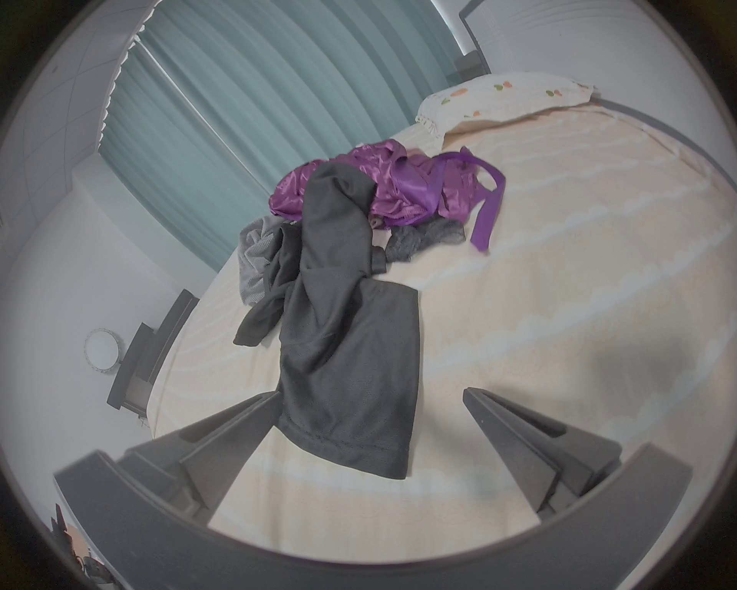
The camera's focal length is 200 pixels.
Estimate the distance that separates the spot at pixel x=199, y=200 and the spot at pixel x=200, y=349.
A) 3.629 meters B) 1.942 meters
B
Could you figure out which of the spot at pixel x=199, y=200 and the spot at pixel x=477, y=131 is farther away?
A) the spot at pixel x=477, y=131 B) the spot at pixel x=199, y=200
B
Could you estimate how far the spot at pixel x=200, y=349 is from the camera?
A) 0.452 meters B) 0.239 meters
A
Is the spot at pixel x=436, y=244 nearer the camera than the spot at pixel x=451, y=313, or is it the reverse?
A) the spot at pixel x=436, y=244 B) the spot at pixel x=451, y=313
B
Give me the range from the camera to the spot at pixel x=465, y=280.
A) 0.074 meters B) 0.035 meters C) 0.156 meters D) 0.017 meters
C
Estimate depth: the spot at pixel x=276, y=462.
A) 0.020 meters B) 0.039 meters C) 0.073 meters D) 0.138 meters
D
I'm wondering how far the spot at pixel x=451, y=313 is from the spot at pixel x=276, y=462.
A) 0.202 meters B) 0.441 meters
A
